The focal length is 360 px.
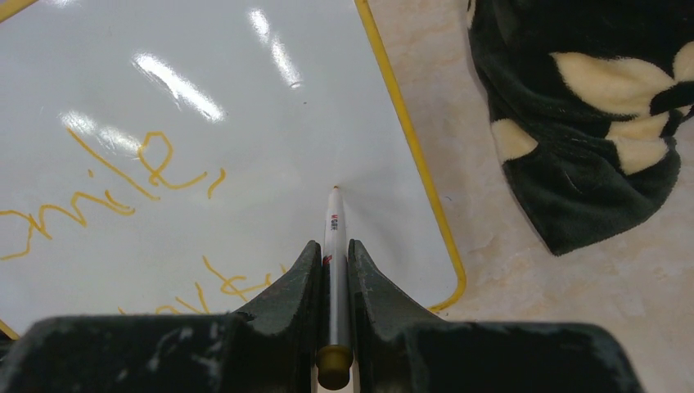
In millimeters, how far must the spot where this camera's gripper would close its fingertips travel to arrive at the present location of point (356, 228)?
77

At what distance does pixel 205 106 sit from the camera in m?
0.198

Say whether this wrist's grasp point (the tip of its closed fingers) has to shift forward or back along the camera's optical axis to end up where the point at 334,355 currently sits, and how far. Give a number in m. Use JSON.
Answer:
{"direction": "back", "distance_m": 0.062}

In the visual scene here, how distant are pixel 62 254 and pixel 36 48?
137 millimetres

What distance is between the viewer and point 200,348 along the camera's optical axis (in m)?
0.032

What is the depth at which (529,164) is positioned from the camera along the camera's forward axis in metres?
0.298

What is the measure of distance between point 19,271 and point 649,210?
462 millimetres

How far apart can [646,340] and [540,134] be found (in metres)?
0.164

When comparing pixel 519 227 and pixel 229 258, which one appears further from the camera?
pixel 519 227

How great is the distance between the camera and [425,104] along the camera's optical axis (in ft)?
1.220

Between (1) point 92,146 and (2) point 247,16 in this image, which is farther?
(1) point 92,146

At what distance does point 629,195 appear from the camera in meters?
0.259

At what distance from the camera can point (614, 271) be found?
0.840 ft

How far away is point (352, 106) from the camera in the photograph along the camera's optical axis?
0.636 feet

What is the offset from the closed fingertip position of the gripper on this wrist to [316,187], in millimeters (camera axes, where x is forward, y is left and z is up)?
(66, 15, 27)

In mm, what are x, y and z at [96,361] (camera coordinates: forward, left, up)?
(31, 23, -15)

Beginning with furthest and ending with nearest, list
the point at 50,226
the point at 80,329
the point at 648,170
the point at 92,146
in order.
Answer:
1. the point at 648,170
2. the point at 50,226
3. the point at 92,146
4. the point at 80,329

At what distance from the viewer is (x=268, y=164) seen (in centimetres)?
21.1

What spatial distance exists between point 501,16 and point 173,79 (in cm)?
28.2

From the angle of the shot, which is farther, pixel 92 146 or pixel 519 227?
pixel 519 227

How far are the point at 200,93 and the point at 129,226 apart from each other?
4.22 inches

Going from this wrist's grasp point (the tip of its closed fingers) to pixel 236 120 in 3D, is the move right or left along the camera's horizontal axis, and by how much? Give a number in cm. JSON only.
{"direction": "left", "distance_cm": 5.9}

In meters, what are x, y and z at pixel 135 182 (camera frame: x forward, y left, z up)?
(0.220, 0.133, 0.010)

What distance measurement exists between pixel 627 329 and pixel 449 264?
0.133 metres

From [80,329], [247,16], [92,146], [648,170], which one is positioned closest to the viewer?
[80,329]

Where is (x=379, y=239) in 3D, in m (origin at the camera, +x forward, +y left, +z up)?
(0.229, -0.020, -0.026)

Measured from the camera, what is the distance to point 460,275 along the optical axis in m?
0.238
